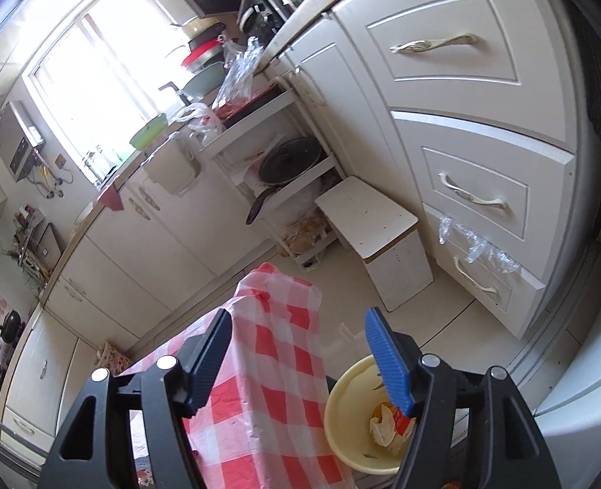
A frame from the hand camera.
Which one is less deep in the scene, the point at (279,413) or the point at (144,236)? Answer: The point at (279,413)
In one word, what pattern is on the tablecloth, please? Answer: Checkered
Depth of the point at (378,46) from the viewer? Answer: 26.8 cm
I'd like the distance from the camera to the point at pixel (383,427). Answer: 40.8 cm
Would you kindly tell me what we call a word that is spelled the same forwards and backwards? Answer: A palindrome
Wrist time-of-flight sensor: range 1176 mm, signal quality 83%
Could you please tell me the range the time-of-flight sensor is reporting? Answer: 1176 mm
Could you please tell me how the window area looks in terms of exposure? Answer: The window is very bright and overexposed.
which one is more distant the yellow bin at pixel (341,404) or the point at (372,272) Answer: The point at (372,272)
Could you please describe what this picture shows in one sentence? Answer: A tilted view of a kitchen with white cabinets, a shelf holding pans, a table with a red and white cloth, and a pale yellow container with scraps in it, seen past dark gripper fingers.
